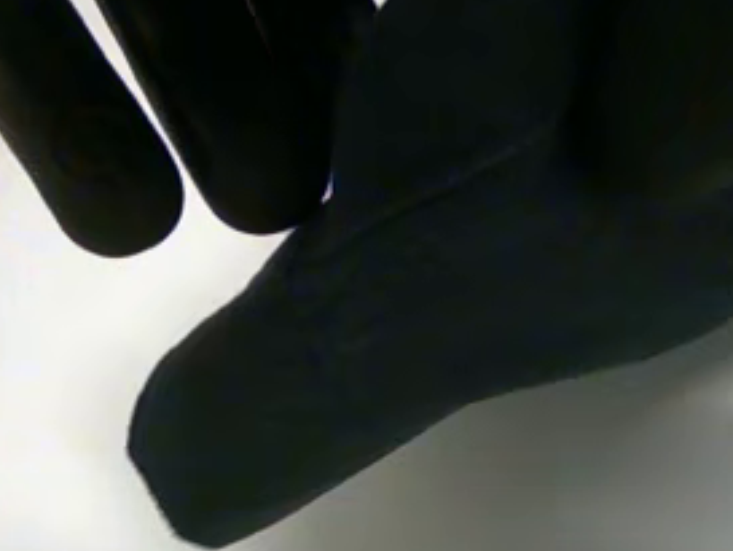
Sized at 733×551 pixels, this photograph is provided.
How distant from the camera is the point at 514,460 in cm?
18.6

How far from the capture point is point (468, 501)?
0.186m

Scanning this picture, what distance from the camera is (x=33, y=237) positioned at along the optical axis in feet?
1.209

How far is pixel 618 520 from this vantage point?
6.61 inches

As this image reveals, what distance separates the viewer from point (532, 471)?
7.18 inches

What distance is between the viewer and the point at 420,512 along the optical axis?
19.1 cm
